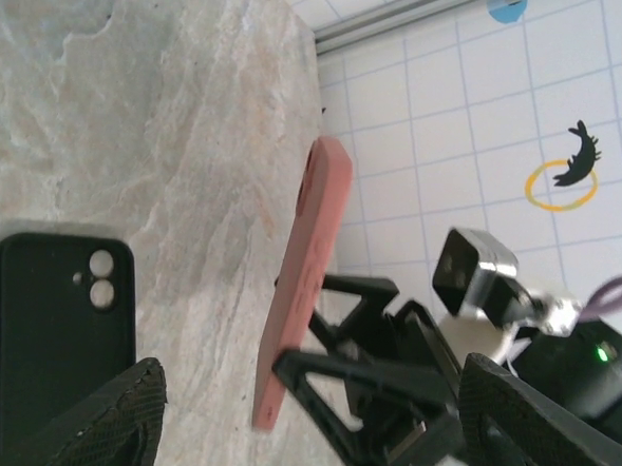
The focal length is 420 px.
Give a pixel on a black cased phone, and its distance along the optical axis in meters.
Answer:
(63, 340), 0.216 meters

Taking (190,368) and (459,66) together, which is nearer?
(190,368)

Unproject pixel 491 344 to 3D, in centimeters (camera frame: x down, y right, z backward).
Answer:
(5.7, 9.3, -21.2)

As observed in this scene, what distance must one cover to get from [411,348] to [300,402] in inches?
3.15

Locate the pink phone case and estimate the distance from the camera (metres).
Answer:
(307,265), 0.171 metres

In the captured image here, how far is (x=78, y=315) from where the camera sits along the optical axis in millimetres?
226

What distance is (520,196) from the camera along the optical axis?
0.553 metres

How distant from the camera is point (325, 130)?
67.9 centimetres

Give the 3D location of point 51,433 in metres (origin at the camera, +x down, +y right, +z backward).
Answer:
(0.030, -0.039, -0.061)

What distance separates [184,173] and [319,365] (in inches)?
8.00

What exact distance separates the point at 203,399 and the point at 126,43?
0.864 ft

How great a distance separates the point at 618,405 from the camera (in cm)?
22.8

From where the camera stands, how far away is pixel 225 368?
33.8cm

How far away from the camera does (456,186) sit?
23.15 inches

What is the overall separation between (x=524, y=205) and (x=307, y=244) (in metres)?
0.477

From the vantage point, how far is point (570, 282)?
0.523 meters

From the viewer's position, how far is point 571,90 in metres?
0.532

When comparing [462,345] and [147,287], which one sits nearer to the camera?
[462,345]

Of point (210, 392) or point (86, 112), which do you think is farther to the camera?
point (210, 392)
